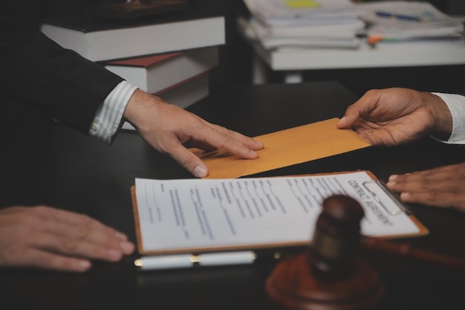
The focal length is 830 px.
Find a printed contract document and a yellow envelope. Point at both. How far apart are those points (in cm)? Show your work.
Printed contract document: pixel (255, 211), depth: about 87.0 cm
Yellow envelope: pixel (284, 149), depth: about 102.5 cm
Difference in the image plane: about 7.7 cm
Depth difference = 102.5 - 87.0 = 15.5 cm
Distance = sqrt(difference in the image plane^2 + depth difference^2) = sqrt(7.7^2 + 15.5^2) = 17.3 cm
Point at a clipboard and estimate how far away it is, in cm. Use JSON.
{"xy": [367, 186], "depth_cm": 93.4}
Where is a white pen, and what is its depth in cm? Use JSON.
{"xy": [194, 259], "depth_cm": 78.6}
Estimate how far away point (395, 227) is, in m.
0.846
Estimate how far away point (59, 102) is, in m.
1.078
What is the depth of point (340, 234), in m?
0.707
